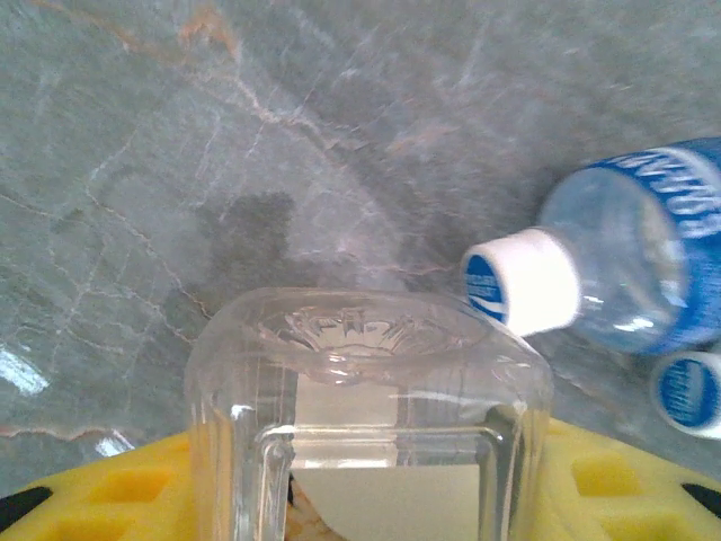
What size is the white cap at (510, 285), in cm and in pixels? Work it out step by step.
Real size ≈ 3.4 cm
Edge pixels: (466, 296), (576, 271)
Size in the image = sqrt((576 - 466)^2 + (296 - 271)^2) = 113 px
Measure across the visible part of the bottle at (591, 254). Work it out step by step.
Real size ≈ 5.6 cm
Edge pixels: (591, 166), (591, 339)
Size in the image = 339 - 166 = 173 px
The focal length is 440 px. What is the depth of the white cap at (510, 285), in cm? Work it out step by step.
Depth = focal length * real size / size in the image = 440 * 3.4 / 113 = 13.2 cm
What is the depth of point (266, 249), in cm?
14.9
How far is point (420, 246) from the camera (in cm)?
16.2
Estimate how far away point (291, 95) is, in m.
0.146
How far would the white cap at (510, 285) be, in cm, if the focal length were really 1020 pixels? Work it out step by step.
Depth = focal length * real size / size in the image = 1020 * 3.4 / 113 = 30.7 cm
